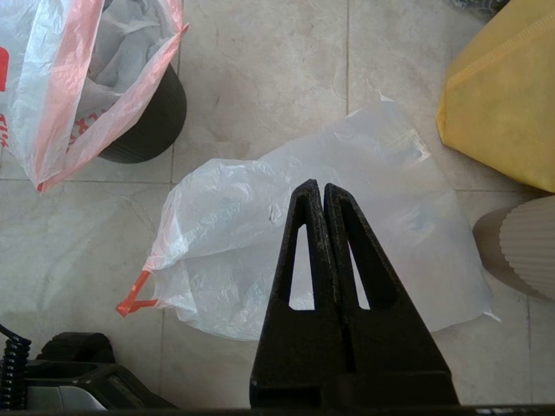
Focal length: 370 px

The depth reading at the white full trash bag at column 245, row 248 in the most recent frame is seventeen inches.
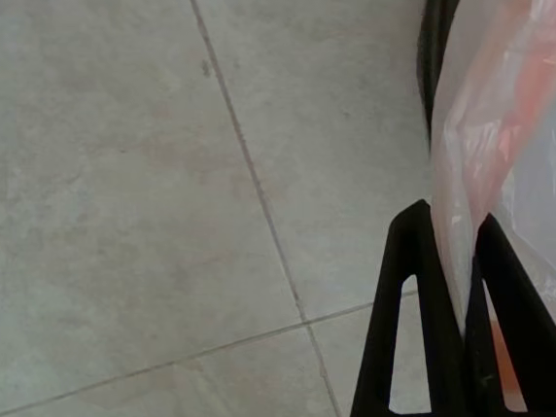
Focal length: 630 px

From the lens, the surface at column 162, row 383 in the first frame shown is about twenty-four inches away.
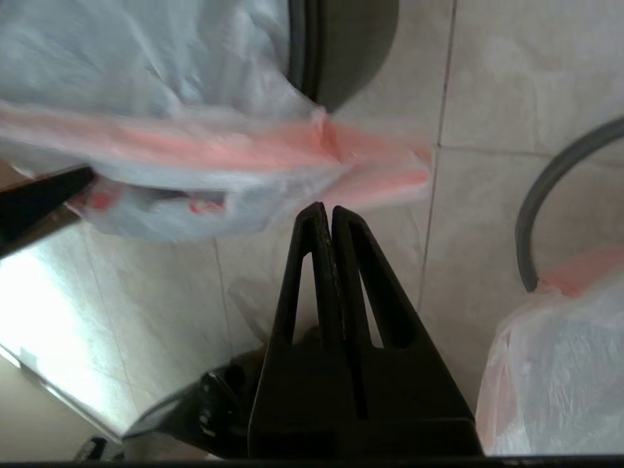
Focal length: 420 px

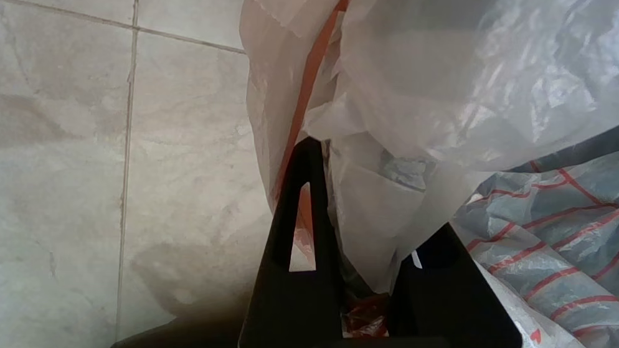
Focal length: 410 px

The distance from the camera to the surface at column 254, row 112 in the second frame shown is eighteen inches.
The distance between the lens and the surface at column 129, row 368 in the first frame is twenty-five inches.
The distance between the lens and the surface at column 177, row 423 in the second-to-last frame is seventeen inches.
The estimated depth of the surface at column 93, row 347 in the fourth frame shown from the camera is twenty-one inches.
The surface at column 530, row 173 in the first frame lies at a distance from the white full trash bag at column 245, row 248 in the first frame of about seventeen inches.
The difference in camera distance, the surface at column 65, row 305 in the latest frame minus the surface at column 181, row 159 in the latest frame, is three inches.
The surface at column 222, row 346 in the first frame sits twenty-four inches from the camera.
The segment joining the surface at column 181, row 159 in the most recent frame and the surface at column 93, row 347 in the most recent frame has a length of twelve inches.
